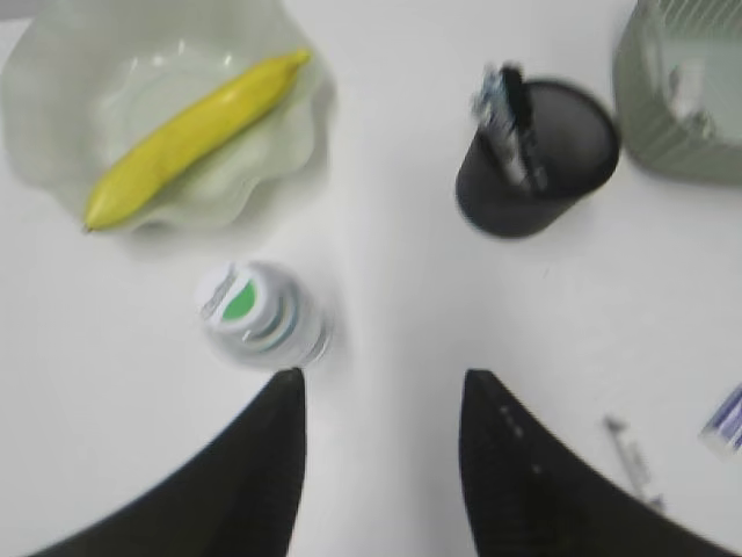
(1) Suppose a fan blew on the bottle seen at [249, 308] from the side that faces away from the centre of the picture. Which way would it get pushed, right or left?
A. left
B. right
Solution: B. right
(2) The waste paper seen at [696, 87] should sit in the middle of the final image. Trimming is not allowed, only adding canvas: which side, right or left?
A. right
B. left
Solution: A. right
